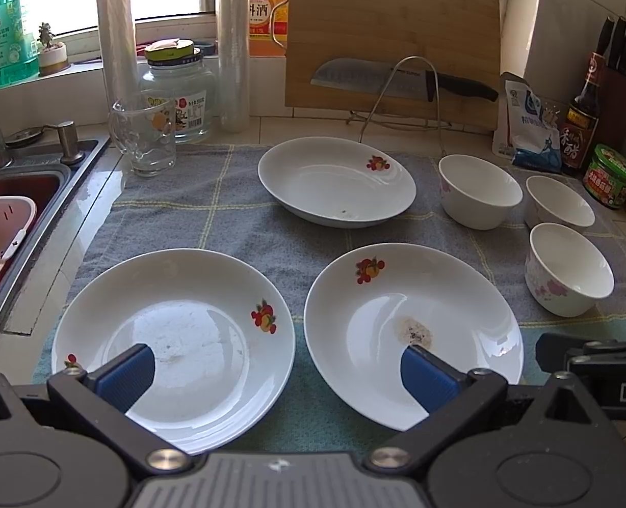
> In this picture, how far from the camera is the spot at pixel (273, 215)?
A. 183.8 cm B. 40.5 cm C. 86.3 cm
B.
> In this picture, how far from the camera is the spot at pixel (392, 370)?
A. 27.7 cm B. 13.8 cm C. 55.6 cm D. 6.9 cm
A.
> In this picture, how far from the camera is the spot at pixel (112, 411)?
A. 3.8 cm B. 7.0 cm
B.
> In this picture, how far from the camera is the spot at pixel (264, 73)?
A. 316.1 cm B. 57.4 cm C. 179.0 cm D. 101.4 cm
B.
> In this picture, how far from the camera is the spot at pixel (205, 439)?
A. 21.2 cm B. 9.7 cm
A.
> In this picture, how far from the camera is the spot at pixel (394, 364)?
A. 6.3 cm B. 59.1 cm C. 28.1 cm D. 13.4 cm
C.
